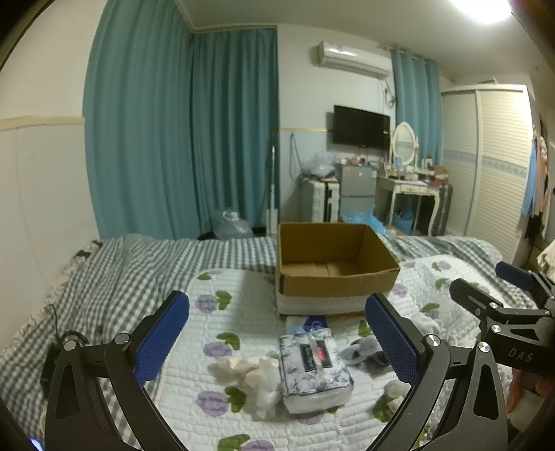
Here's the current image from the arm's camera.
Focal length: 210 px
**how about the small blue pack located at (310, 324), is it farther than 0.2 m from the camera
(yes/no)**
Yes.

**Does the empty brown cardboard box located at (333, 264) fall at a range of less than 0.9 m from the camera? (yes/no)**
Yes.

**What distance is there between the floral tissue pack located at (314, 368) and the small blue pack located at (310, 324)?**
0.120 m.

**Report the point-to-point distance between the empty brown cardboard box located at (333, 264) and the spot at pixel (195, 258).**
0.357 m.

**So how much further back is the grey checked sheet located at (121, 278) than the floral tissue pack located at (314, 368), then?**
0.152 m.

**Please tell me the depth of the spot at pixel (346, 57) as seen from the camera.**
1.561 m.

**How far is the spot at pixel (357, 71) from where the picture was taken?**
1.755 m.

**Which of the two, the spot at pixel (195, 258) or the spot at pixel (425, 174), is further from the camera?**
The spot at pixel (425, 174).

